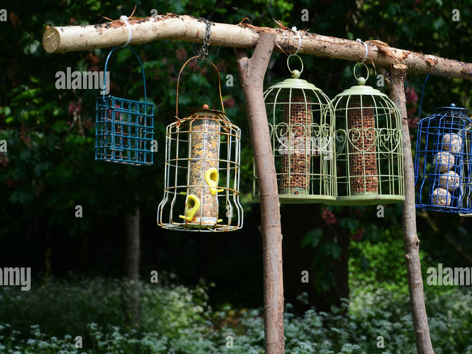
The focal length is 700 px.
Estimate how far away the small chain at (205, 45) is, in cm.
437.1
